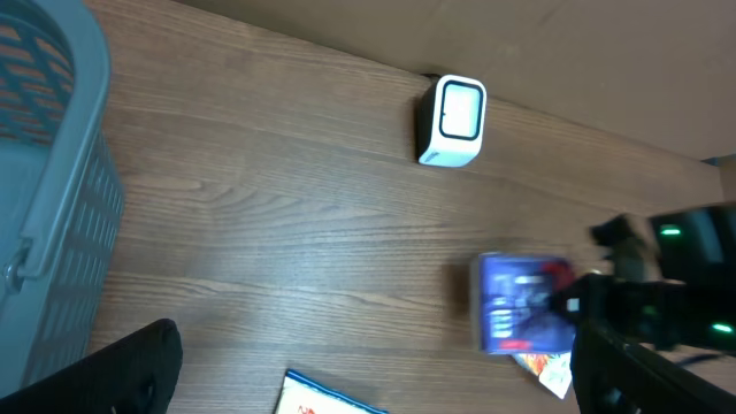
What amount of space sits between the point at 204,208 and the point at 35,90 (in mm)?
202

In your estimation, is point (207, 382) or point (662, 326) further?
point (207, 382)

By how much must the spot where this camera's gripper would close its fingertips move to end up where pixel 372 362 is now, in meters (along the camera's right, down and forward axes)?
(0.004, 0.180, 0.419)

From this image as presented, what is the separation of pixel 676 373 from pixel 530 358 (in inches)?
23.43

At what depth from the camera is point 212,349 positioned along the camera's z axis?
44.6cm

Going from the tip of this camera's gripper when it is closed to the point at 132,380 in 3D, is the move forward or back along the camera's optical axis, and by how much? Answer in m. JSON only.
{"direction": "back", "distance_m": 0.019}

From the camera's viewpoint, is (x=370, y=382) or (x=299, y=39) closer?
(x=370, y=382)

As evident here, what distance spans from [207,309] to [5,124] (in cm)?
27.9

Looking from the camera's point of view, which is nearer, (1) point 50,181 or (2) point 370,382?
(1) point 50,181

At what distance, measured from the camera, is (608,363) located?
3.05 inches

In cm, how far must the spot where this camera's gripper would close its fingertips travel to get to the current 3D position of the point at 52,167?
21.0

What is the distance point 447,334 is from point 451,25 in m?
0.46

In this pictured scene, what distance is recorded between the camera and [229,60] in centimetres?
52.5

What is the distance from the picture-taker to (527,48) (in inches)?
22.57

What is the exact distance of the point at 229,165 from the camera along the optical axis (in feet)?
1.63

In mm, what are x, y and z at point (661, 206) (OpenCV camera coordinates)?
(651, -4, 825)

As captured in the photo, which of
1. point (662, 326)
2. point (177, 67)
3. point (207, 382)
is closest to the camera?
point (662, 326)

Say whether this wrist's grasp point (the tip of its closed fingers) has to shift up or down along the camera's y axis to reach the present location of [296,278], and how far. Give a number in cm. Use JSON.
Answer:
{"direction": "down", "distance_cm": 6.1}

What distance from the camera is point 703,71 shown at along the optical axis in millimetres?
601

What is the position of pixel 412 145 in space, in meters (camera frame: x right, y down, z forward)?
(0.069, -0.102, 0.610)

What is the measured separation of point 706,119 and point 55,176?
1.00m

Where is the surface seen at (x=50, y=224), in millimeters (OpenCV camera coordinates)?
(-170, 9, 196)

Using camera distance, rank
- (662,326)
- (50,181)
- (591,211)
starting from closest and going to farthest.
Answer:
(50,181) < (662,326) < (591,211)

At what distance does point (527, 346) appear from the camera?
455mm

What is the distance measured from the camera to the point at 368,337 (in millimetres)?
519

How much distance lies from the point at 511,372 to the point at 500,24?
53.0 centimetres

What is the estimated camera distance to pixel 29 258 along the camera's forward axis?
193mm
